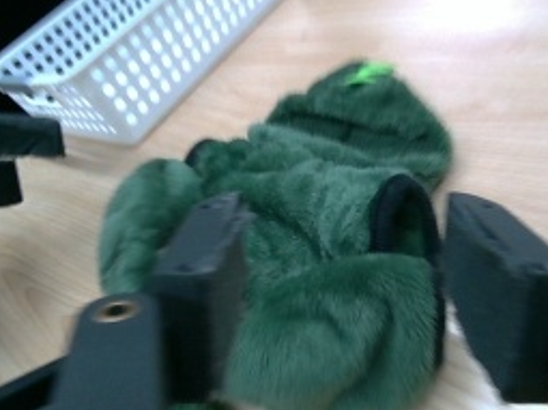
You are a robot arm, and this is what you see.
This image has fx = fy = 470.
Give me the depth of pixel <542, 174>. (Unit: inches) 8.4 inches.
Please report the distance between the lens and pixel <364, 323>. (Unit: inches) 6.5 inches.
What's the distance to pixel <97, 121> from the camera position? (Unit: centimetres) 41.5 centimetres.
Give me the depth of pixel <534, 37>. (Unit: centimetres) 28.0 centimetres.
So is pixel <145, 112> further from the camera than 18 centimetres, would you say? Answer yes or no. Yes.
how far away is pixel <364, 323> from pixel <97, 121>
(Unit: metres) 0.331 metres.
